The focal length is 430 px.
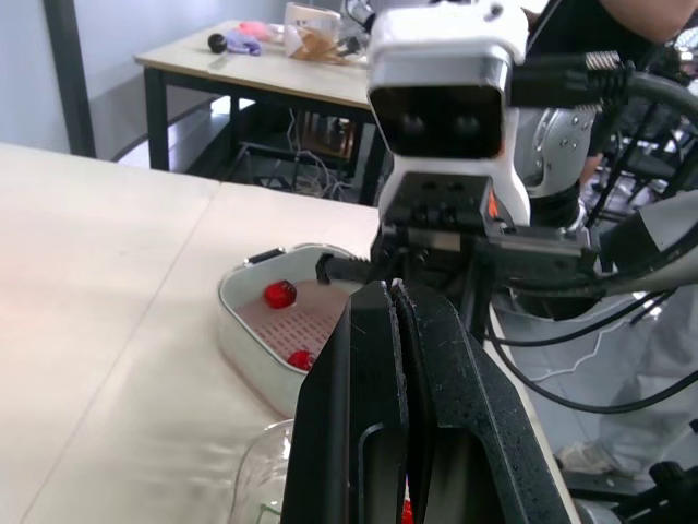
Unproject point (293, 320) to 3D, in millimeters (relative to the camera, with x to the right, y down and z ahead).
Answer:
(-58, 53, 421)

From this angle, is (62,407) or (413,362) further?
(62,407)

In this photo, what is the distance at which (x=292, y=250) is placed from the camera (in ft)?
1.463

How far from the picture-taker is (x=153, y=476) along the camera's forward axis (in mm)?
304

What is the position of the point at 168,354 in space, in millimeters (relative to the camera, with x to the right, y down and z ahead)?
(-170, 81, 396)

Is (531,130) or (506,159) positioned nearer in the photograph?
(506,159)

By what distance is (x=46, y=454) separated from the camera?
30.6 cm

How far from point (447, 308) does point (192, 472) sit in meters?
0.303

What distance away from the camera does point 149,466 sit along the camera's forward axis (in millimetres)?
310

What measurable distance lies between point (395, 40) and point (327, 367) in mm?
100

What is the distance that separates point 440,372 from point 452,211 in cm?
10.1

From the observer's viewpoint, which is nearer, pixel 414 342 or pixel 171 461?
pixel 414 342

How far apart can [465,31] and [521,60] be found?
1.8cm

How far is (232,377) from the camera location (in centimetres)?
38.3

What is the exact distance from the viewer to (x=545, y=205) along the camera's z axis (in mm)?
280

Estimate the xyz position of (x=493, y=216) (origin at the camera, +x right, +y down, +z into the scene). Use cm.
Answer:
(5.3, -1.9, 16.2)

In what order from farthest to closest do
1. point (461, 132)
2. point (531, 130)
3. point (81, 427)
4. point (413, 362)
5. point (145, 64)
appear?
1. point (145, 64)
2. point (81, 427)
3. point (531, 130)
4. point (461, 132)
5. point (413, 362)

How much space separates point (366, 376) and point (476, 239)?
0.104m

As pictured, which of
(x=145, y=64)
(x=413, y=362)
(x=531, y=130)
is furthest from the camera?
(x=145, y=64)

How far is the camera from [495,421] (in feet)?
0.197

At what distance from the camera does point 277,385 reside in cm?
32.4

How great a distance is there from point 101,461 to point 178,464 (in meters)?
0.054

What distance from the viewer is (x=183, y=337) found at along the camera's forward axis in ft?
1.359
